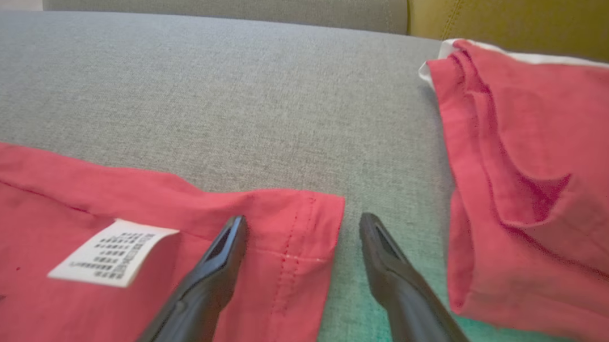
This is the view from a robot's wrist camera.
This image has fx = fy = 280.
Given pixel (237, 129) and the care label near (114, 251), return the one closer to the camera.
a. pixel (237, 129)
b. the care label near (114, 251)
b
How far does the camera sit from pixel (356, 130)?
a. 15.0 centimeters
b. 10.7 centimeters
a
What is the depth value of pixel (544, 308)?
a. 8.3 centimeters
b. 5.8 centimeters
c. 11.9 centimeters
a
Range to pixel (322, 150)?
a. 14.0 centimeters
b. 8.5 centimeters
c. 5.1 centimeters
a
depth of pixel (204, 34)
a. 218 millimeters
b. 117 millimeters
a
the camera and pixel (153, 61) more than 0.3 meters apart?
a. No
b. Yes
a
